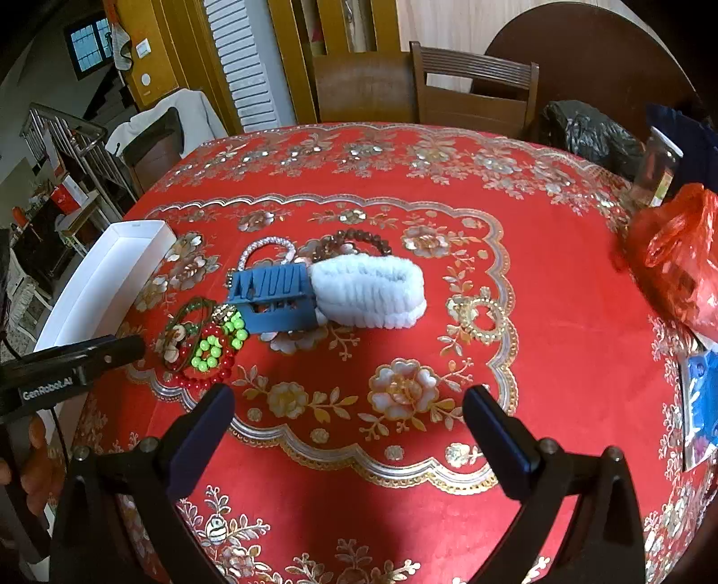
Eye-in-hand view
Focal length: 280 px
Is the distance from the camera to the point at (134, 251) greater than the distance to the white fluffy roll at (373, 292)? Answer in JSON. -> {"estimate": true}
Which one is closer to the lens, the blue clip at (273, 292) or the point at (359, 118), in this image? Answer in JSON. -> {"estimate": "blue clip at (273, 292)"}
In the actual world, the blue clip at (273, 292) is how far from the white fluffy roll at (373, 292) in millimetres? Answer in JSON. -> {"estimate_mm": 68}
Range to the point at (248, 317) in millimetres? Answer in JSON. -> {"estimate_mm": 215}
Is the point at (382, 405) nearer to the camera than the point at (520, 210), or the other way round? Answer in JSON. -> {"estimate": "point at (382, 405)"}
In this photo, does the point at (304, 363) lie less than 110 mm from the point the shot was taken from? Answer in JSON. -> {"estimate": false}
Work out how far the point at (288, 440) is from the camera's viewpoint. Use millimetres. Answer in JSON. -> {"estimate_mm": 174}
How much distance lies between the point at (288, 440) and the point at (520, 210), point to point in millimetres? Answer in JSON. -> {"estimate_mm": 345}
